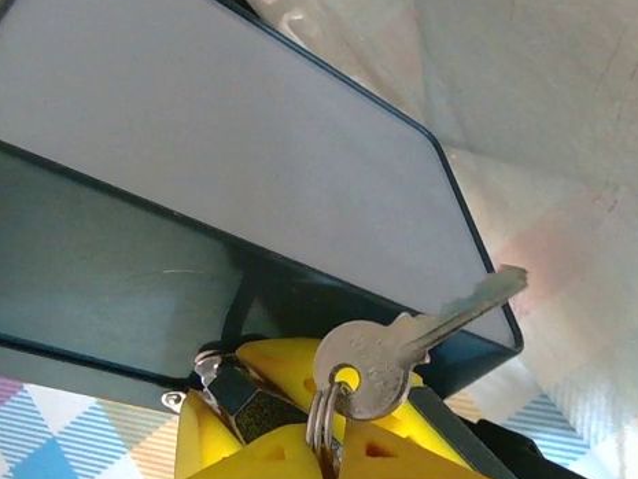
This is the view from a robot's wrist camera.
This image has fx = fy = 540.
Query: Estimate the camera's range to the point at (386, 364).
Result: 9.2 cm.
Query: Estimate the camera's range to the point at (541, 247).
Result: 22.1 cm.
Query: Estimate the camera's range to the point at (637, 132).
Result: 10.6 cm.
Query: Estimate the camera's range to the point at (266, 264).
Result: 11.6 cm.
Query: Estimate the camera's range to the point at (601, 242).
Result: 16.1 cm.
Query: Estimate the camera's range to the point at (39, 242).
Result: 10.3 cm.
Query: I'd like the distance from the camera to the point at (240, 379).
Result: 11.3 cm.
